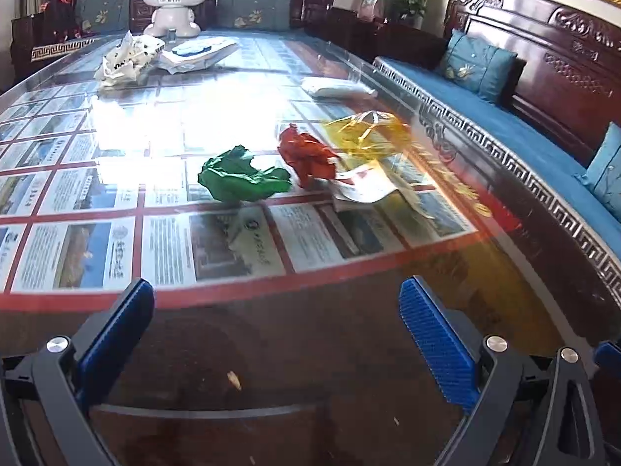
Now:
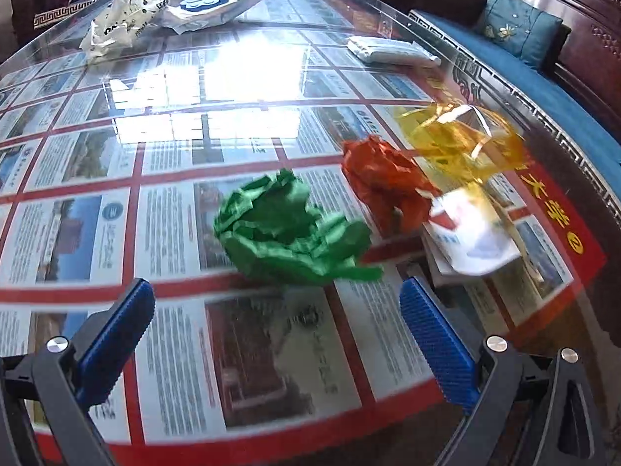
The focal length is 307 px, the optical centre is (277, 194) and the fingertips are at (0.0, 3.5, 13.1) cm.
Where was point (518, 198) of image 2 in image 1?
[426, 179]
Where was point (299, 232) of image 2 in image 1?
[247, 173]
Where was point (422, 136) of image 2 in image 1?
[339, 136]
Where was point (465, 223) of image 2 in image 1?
[362, 181]
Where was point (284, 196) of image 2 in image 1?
[239, 158]
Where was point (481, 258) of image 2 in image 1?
[370, 196]
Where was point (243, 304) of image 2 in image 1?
[212, 218]
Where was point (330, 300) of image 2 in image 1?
[266, 216]
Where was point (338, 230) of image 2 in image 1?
[269, 171]
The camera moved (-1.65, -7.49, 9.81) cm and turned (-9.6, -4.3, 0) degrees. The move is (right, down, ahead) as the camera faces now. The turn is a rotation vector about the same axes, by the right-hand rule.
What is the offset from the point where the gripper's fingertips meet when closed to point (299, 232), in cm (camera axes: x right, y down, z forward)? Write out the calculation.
In image 1: (247, 173)
Lens distortion: small
Without the rotation = (247, 173) rotated by (9.6, 4.3, 0) degrees = (270, 120)
Disparity in y = 120 - 232 = -112 px
Pixels from centre = 120 - 194 = -74 px
Depth = (focal length · move down - pixels from centre · move ahead) / disparity = (307 · (-7.49) - (-74) · 9.81) / (-112) = (-2299.43 - (-725.94)) / (-112) = -1573.49 / (-112) = 14.0 cm
Right of the camera = (x - centre x) · depth / focal length = (299 - 277) · 14.0 / 307 = 1.0 cm
Down from the camera = (y - centre y) · depth / focal length = (232 - 194) · 14.0 / 307 = 1.7 cm
Offset = (right, down, depth) - fingertips = (1.0, 1.7, 14.0) - (0.0, 3.5, 13.1) = (1.0, -1.8, 0.9) cm
Between the fingers? maybe
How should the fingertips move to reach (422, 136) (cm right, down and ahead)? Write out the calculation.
In image 1: (339, 136)
Lens distortion: large, but it mostly cancels out here
Without the rotation = (339, 136) rotated by (9.6, 4.3, 0) degrees = (367, 79)
Disparity in y = 79 - 136 = -57 px
Pixels from centre = 79 - 194 = -115 px
Depth = (focal length · move down - pixels from centre · move ahead) / disparity = (307 · (-7.49) - (-115) · 9.81) / (-57) = (-2299.43 - (-1128.15)) / (-57) = -1171.28 / (-57) = 20.5 cm
Right of the camera ≈ 10.6 cm
Down from the camera ≈ -4.3 cm
Offset = (right, down, depth) - fingertips = (10.6, -4.3, 20.5) - (0.0, 3.5, 13.1) = (10.6, -7.8, 7.4) cm
Between the fingers? no
